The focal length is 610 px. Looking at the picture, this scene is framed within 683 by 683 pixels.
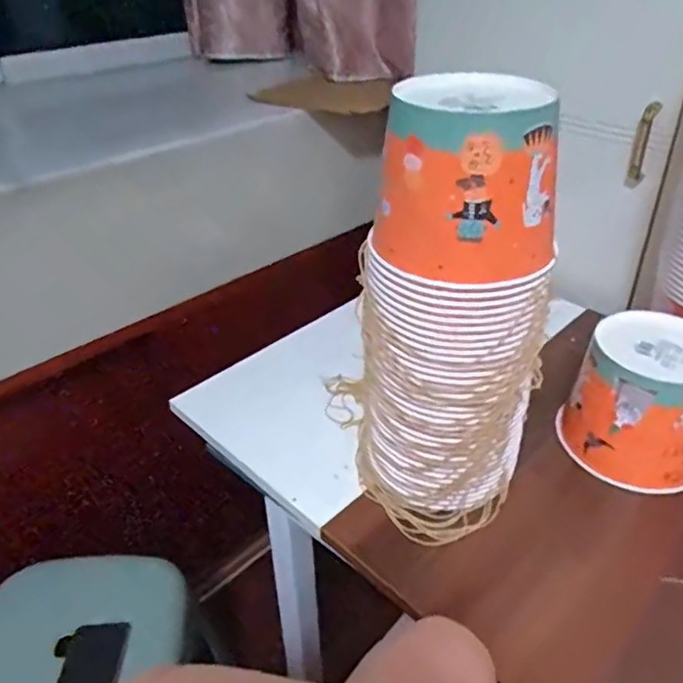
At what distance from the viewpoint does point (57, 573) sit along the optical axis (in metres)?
0.953

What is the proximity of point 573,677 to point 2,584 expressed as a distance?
84.5cm

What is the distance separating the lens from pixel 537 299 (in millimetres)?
518

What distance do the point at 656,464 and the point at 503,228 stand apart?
338 mm

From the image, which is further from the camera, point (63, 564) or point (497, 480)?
point (63, 564)

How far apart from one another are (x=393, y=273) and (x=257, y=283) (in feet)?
2.082

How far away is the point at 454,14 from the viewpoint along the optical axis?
3.379 feet

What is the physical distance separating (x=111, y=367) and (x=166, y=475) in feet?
0.766

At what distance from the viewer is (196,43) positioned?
65.24 inches

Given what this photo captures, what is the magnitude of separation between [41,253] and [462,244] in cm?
72.1

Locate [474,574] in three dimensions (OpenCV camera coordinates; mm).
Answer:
(126, 220, 588)

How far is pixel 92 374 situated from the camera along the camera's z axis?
3.154 ft

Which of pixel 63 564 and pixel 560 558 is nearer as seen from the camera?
pixel 560 558

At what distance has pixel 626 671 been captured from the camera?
0.505 meters

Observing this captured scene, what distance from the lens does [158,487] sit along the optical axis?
42.99 inches

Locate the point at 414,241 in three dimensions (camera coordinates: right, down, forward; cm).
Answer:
(6.1, -8.3, 50.5)

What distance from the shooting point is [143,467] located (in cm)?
105.6

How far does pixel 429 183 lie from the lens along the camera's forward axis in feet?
1.568

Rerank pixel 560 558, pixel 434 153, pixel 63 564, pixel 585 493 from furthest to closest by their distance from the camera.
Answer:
pixel 63 564
pixel 585 493
pixel 560 558
pixel 434 153

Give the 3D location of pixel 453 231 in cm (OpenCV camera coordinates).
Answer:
(8.9, -8.8, 48.0)

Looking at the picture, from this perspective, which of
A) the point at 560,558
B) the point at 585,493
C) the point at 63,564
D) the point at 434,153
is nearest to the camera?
the point at 434,153

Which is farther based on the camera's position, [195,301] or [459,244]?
[195,301]

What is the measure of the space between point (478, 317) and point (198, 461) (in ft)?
2.420
